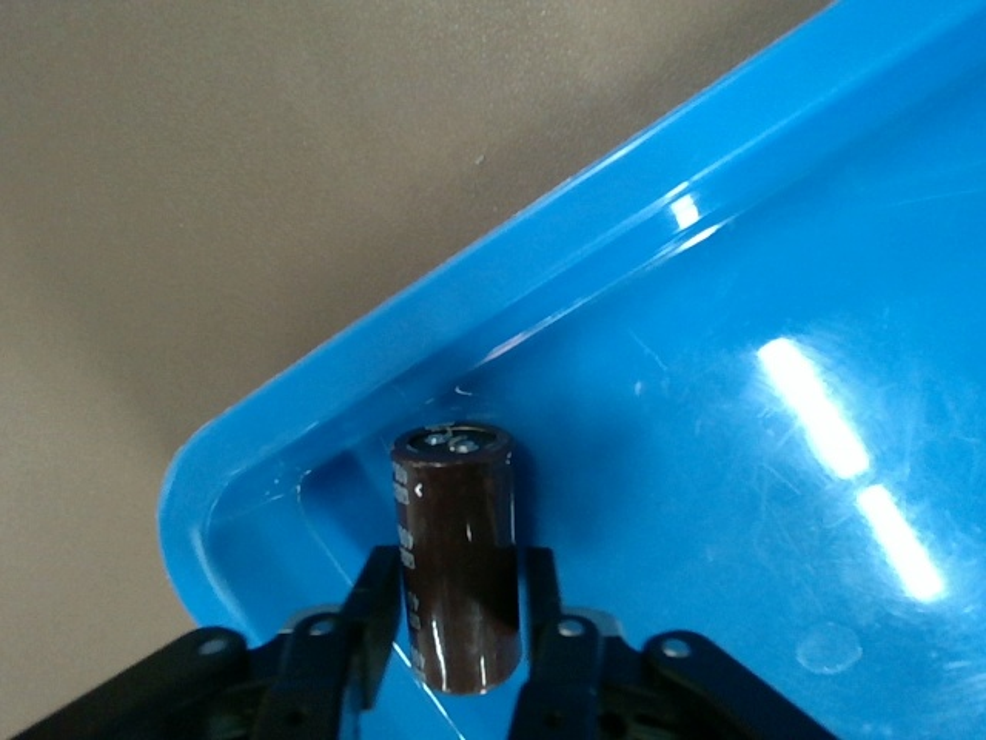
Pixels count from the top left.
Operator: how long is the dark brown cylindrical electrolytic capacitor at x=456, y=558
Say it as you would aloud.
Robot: sixty-three millimetres
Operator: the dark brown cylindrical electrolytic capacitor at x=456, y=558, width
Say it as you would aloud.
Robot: twenty-seven millimetres
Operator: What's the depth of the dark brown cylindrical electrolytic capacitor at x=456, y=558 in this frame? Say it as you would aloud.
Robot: one hundred thirty-three millimetres
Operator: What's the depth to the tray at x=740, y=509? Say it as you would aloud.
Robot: one hundred fifty-two millimetres
